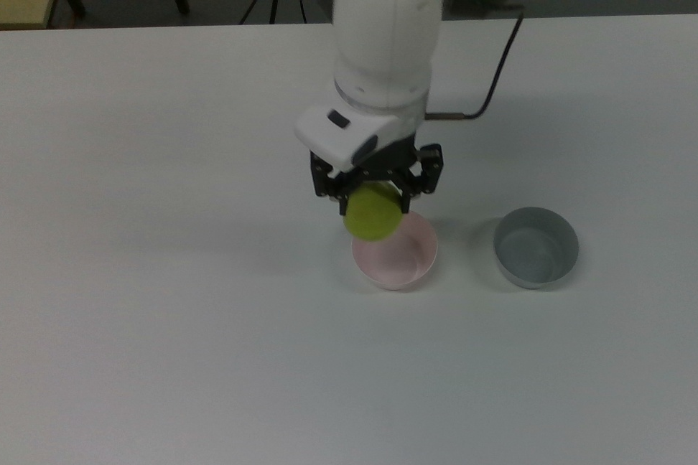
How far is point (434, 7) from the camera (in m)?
0.480
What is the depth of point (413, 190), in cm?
72.3
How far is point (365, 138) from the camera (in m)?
0.557
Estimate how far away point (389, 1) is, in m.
0.459
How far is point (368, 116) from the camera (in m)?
0.559
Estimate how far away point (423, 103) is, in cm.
57.5
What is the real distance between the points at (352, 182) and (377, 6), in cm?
25.3
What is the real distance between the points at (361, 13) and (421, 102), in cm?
11.6
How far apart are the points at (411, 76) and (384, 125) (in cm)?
5.1
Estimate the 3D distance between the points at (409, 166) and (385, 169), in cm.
4.9
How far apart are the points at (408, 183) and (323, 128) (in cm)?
17.0
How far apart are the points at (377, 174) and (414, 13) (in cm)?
24.1
